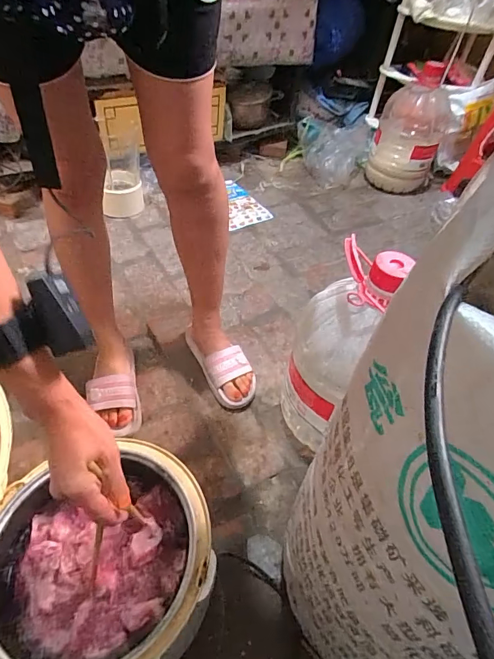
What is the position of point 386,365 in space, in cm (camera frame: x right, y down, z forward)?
(9.3, 2.4, 26.6)

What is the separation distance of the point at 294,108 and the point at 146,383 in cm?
124.8

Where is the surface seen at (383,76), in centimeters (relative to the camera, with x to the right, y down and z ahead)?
(52.4, -97.4, 153.7)

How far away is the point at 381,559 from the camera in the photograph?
29.3cm

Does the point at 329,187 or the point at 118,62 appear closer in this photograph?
the point at 118,62

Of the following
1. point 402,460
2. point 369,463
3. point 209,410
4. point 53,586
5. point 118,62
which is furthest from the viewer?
point 118,62

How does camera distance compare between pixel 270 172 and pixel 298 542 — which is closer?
pixel 298 542

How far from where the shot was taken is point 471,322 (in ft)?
0.60

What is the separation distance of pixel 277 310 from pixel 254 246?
270 mm

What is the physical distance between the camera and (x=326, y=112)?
1592 mm

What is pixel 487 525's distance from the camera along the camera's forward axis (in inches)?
7.84

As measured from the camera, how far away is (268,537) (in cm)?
67.0

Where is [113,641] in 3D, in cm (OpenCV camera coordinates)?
(-14.4, 33.9, 43.3)

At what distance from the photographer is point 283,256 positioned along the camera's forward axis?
3.900 feet

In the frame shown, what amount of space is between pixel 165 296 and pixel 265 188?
25.23 inches

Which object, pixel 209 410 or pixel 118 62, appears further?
pixel 118 62

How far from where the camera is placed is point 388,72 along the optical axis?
1527mm

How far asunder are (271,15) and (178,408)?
1203mm

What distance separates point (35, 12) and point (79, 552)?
1.823ft

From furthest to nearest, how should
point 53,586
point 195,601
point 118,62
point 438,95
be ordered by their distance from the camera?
1. point 438,95
2. point 118,62
3. point 53,586
4. point 195,601

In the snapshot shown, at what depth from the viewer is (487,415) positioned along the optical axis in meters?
0.18

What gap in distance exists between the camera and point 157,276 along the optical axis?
3.517ft

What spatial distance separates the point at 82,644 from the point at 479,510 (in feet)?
1.51
